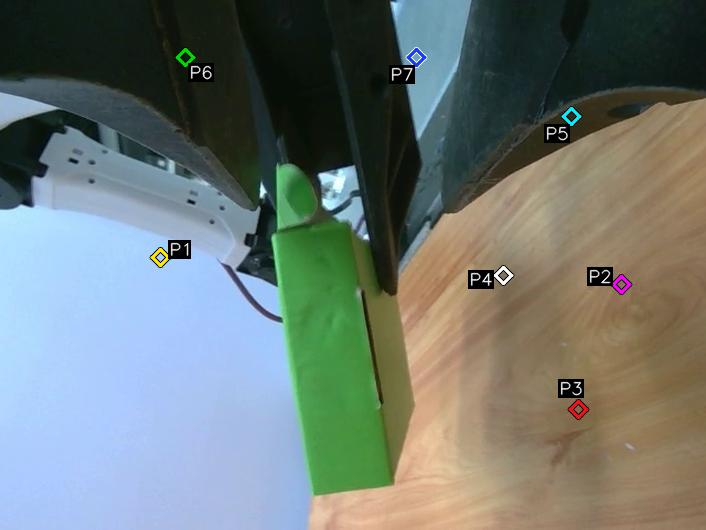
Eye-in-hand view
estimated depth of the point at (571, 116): 7.3 cm.
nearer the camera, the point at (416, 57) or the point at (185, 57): The point at (185, 57).
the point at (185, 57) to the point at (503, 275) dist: 23.3 cm.
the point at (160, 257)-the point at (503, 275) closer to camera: The point at (503, 275).
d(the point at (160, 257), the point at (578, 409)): 75.6 cm.
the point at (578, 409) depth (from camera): 19.7 cm.
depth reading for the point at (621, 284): 18.9 cm.
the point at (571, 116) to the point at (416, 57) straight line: 46.4 cm.
